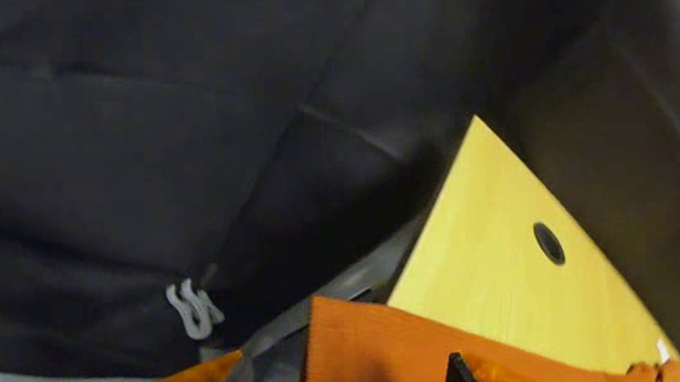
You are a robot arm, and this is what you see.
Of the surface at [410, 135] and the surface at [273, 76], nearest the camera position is the surface at [273, 76].
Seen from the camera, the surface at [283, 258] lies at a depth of 63.5 cm.
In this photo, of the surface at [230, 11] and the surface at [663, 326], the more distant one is the surface at [663, 326].
